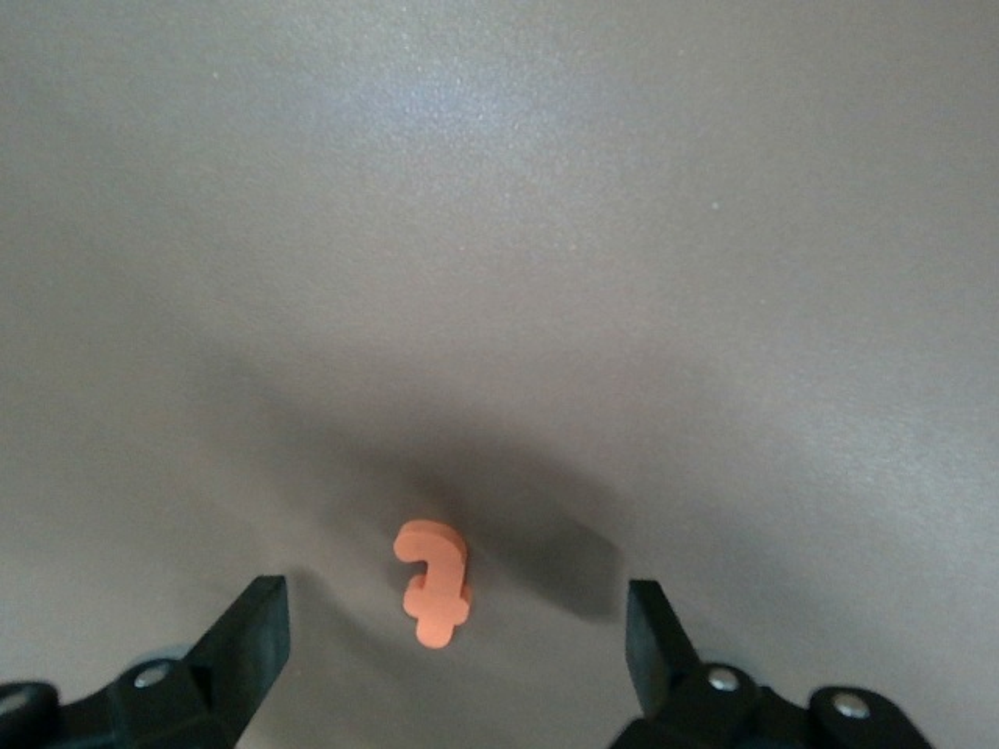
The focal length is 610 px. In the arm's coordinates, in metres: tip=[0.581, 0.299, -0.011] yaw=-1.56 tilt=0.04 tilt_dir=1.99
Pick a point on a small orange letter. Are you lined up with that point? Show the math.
Small orange letter: pixel (439, 596)
Where the gripper would land: (463, 596)
Error right in the image ≈ -0.005 m
Error up in the image ≈ 0.007 m
Image right, in the arm's axes = (cos(yaw), sin(yaw)) = (cos(-1.56), sin(-1.56)) = (0.011, -1.000)
Image up, in the arm's axes = (-sin(yaw), cos(yaw)) = (1.000, 0.011)
Move = error right × image right + error up × image up = -0.005 × (0.011, -1.000) + 0.007 × (1.000, 0.011) = (0.007, 0.005) m
Goal = tip + move = (0.581, 0.299) + (0.007, 0.005) = (0.588, 0.304) m
Length of the move = √(0.007² + 0.005²) = 0.009 m
Lined up (within 0.02 m)? 0.009 < 0.02, so yes
